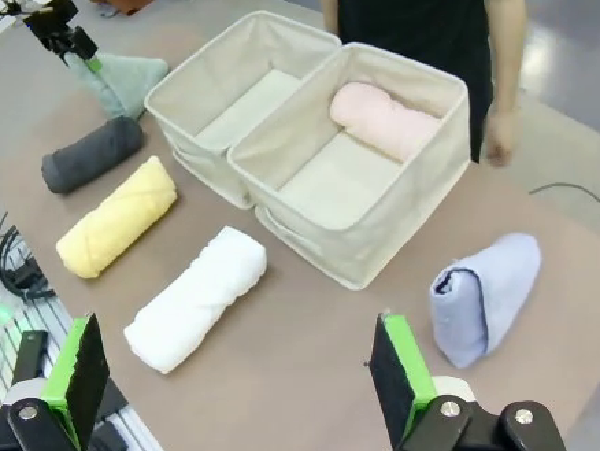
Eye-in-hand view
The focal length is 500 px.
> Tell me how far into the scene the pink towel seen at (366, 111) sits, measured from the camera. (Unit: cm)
71 cm
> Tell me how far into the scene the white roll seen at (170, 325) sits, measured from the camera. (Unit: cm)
62 cm
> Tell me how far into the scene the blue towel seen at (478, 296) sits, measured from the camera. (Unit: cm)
43 cm
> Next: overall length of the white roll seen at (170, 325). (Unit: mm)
215 mm
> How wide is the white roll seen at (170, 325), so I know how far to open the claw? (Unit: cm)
7 cm
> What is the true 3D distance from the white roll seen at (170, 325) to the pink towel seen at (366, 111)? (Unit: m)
0.41 m
